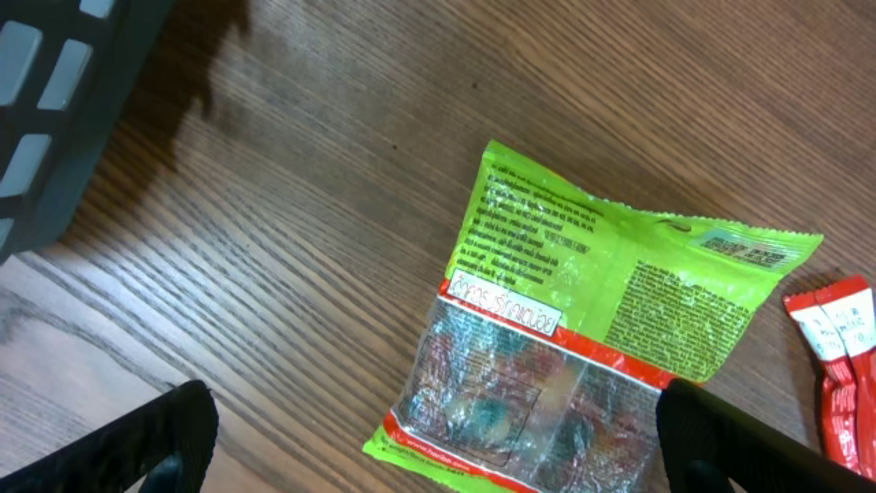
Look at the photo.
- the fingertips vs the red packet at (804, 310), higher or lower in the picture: lower
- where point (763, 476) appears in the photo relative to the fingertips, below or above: below
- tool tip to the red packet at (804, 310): 8 in
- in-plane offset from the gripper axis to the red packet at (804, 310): 7 in to the right, 2 in down
